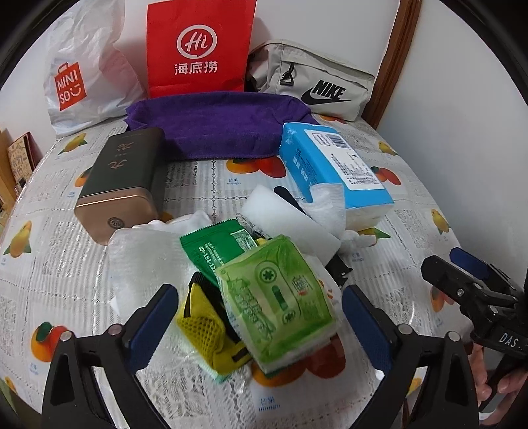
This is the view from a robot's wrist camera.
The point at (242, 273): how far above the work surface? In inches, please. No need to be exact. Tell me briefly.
Relative to the work surface, the height of the point at (242, 273) is 2 inches.

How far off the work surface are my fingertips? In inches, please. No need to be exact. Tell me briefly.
To bring its tips level with the work surface, the hand must descend 2 inches.

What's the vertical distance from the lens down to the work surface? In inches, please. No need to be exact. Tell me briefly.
The camera is 7 inches above the work surface.

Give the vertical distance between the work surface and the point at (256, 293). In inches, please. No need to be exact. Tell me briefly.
Measured up from the work surface, the point at (256, 293) is at 2 inches.

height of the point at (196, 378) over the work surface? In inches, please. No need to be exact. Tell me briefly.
Relative to the work surface, the height of the point at (196, 378) is 0 inches.

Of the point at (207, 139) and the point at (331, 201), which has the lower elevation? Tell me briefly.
The one that's lower is the point at (207, 139).

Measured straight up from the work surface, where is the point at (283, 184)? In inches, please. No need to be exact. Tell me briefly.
The point at (283, 184) is 0 inches above the work surface.

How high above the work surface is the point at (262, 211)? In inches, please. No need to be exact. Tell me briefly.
Measured up from the work surface, the point at (262, 211) is at 2 inches.

